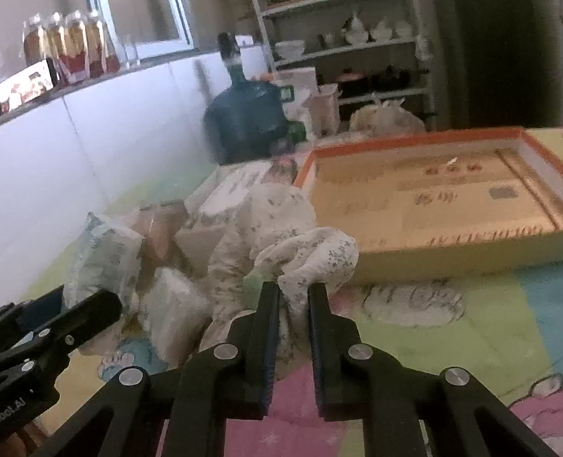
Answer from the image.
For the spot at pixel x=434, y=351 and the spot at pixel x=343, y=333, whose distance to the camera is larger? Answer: the spot at pixel x=434, y=351
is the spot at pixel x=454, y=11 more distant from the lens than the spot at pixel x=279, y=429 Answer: yes
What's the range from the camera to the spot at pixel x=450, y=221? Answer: 250 millimetres
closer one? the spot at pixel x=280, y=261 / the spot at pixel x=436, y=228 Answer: the spot at pixel x=280, y=261
